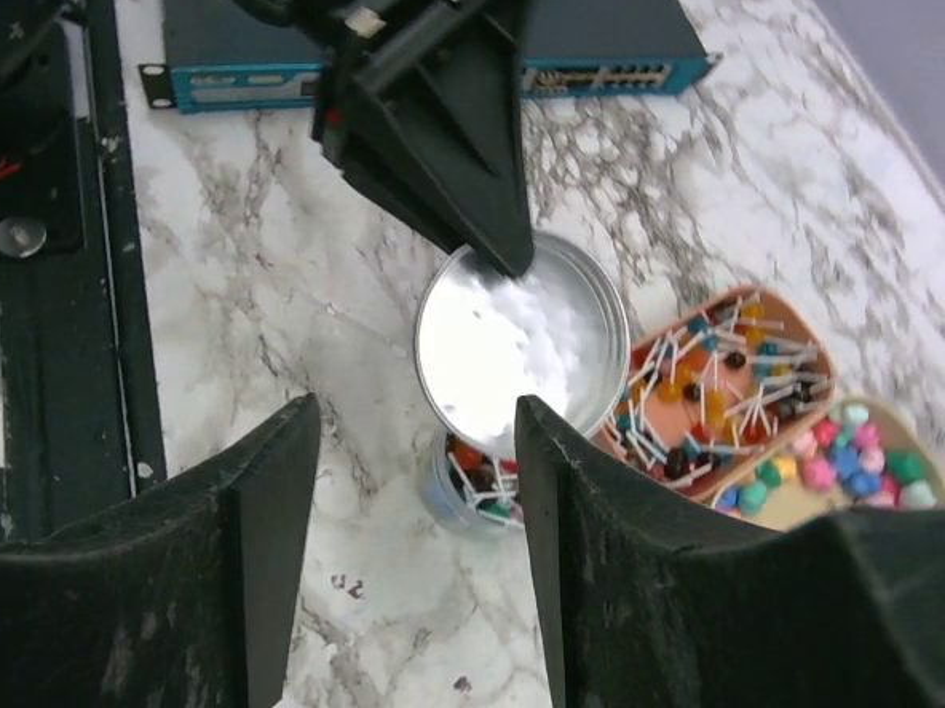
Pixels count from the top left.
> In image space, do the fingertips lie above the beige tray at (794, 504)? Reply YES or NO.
YES
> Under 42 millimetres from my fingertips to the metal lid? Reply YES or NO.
NO
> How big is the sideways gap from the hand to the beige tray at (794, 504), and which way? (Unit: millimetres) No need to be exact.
Right by 252 millimetres
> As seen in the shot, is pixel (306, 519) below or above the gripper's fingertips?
Below
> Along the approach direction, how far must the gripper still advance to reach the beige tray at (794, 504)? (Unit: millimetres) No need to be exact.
102 millimetres
